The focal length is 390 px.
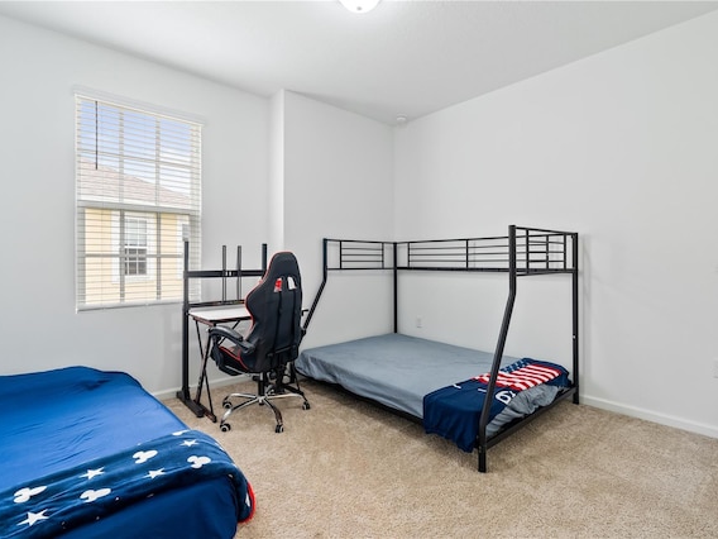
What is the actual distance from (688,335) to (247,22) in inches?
136

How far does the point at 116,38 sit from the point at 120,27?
0.18 metres

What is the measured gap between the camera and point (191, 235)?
3274 mm

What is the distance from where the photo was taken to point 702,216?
8.10 ft

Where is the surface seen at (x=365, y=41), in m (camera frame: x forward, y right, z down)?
(2.71, 0.05, -1.57)

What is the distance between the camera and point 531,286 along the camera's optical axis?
3283 millimetres

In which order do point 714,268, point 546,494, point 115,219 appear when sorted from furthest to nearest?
point 115,219
point 714,268
point 546,494

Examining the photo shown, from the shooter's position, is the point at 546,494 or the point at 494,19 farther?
the point at 494,19

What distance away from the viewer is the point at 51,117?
260cm

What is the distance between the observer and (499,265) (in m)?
3.55

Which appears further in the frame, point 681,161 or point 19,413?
point 681,161

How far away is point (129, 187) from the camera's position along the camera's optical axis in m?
2.94

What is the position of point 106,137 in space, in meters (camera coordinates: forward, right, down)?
(2.84, -1.83, -0.96)

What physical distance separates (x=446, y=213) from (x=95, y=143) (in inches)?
117

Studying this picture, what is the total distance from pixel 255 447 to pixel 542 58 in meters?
3.35

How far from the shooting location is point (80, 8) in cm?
237

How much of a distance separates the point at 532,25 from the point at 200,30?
2169mm

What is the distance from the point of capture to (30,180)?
99.8 inches

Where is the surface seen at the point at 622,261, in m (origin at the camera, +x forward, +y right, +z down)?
(2.78, 1.85, -0.06)

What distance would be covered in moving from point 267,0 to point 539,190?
2.40m

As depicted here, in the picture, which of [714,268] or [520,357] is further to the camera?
[520,357]

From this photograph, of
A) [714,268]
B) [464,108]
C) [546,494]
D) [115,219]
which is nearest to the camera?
[546,494]

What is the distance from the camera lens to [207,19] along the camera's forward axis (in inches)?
97.2
